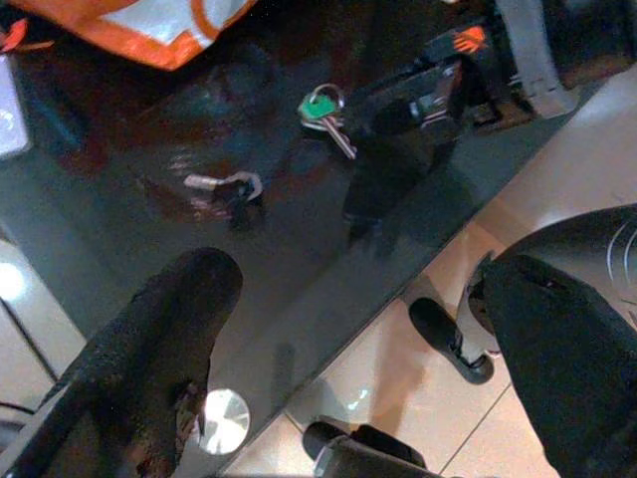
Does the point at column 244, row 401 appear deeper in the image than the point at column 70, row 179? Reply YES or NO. NO
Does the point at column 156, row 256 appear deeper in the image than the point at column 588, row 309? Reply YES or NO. YES
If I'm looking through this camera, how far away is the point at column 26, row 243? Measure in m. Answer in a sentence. Seen from the camera, the point at column 26, row 243 lies at a depth of 0.238 meters.
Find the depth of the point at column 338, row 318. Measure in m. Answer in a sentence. From where the picture was taken, the point at column 338, row 318 is about 0.229 meters away.
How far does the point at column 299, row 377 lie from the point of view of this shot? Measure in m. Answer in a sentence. Measured from the camera, the point at column 299, row 377 is 0.219 meters away.
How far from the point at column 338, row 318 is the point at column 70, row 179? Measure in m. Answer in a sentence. From the point at column 70, row 179 to the point at column 338, row 318 it is 0.188 meters.
